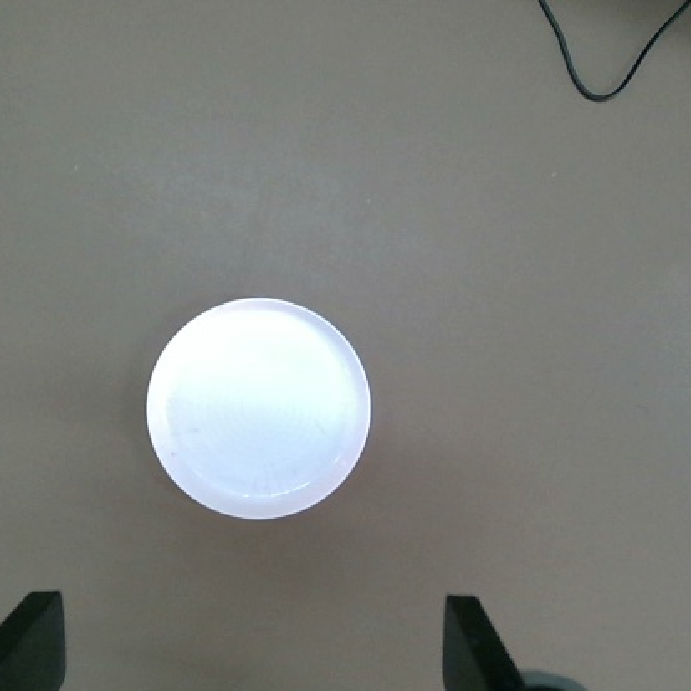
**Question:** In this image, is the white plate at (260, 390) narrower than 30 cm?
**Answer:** Yep.

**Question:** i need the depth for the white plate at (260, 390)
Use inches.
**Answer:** Somewhere near 21.6 in.

